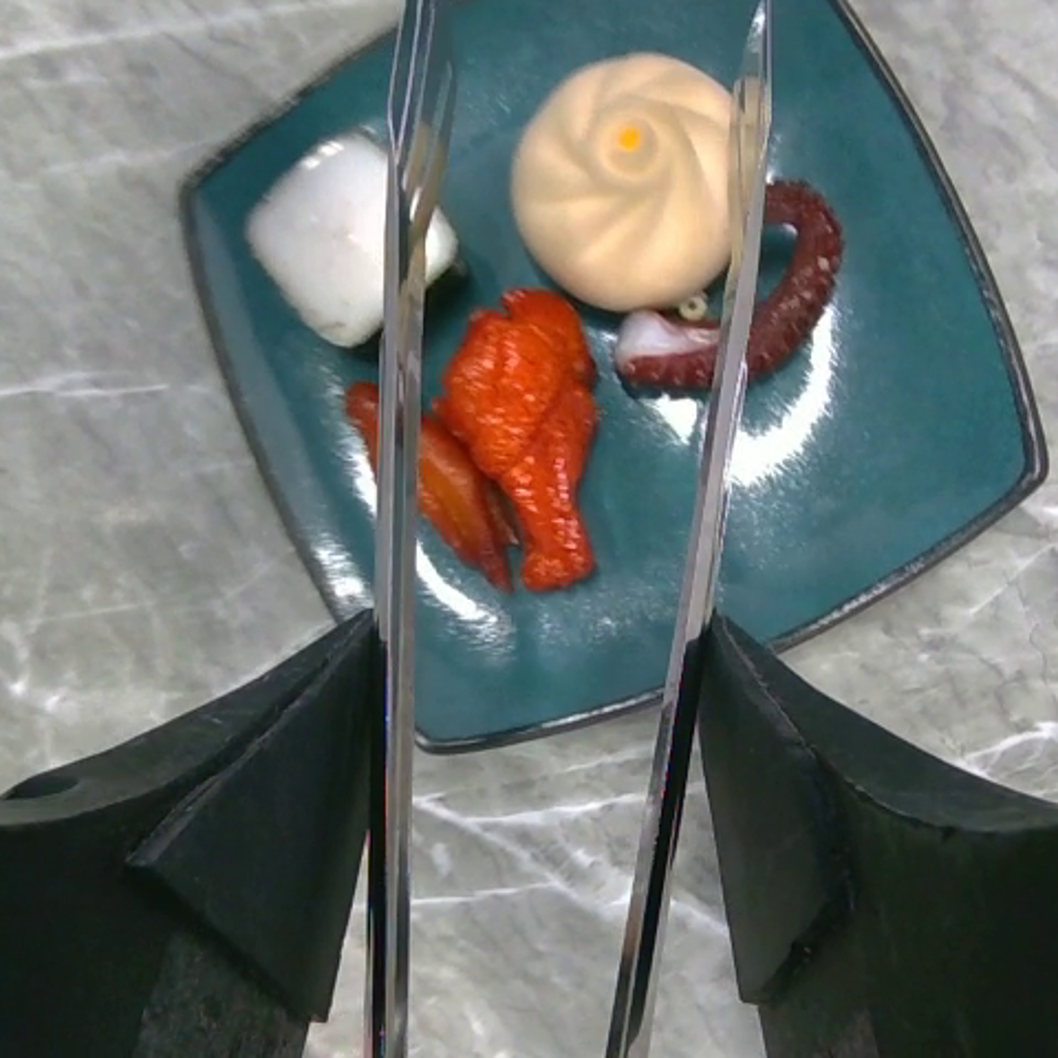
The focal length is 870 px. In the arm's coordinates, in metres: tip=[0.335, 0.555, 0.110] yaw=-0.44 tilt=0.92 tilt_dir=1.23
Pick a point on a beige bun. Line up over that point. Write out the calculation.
Beige bun: at (622, 155)
Spot straight below the gripper: (591, 607)
Error right in the picture: about 0.011 m
Error up in the picture: about 0.100 m
Picture right, in the arm's axes = (cos(yaw), sin(yaw)) = (cos(-0.44), sin(-0.44)) = (0.905, -0.426)
Picture up, in the arm's axes = (-sin(yaw), cos(yaw)) = (0.426, 0.905)
Move = error right * picture right + error up * picture up = 0.011 * (0.905, -0.426) + 0.100 * (0.426, 0.905) = (0.053, 0.086) m
Target = tip + move = (0.335, 0.555) + (0.053, 0.086) = (0.388, 0.641) m
Length of the move = sqrt(0.053^2 + 0.086^2) = 0.101 m
Lined up before the move (within 0.02 m)? 0.101 >= 0.02, so no
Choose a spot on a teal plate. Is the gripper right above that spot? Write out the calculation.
Teal plate: at (891, 441)
Spot straight below the gripper: (591, 607)
Error right in the picture: about 0.074 m
Error up in the picture: about 0.040 m
Picture right, in the arm's axes = (cos(yaw), sin(yaw)) = (cos(-0.44), sin(-0.44)) = (0.905, -0.426)
Picture up, in the arm's axes = (-sin(yaw), cos(yaw)) = (0.426, 0.905)
Move = error right * picture right + error up * picture up = 0.074 * (0.905, -0.426) + 0.040 * (0.426, 0.905) = (0.084, 0.005) m
Target = tip + move = (0.335, 0.555) + (0.084, 0.005) = (0.419, 0.560) m
Length of the move = sqrt(0.084^2 + 0.005^2) = 0.084 m
Lined up (within 0.02 m)? 0.084 >= 0.02, so no
